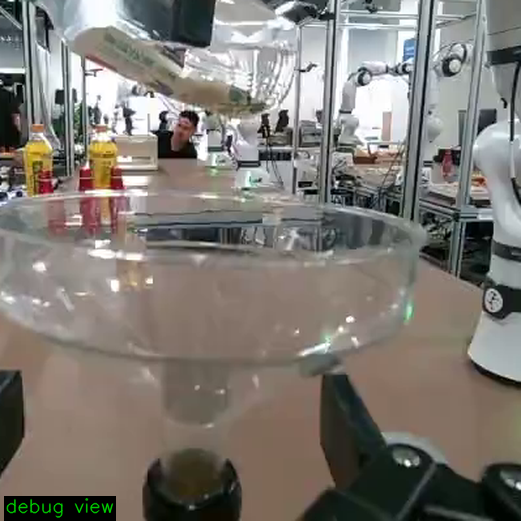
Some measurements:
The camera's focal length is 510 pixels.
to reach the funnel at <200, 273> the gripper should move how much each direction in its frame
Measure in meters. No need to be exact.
To get to the funnel at <200, 273>: 0.01 meters right, 0.04 meters up and 0.05 meters back.
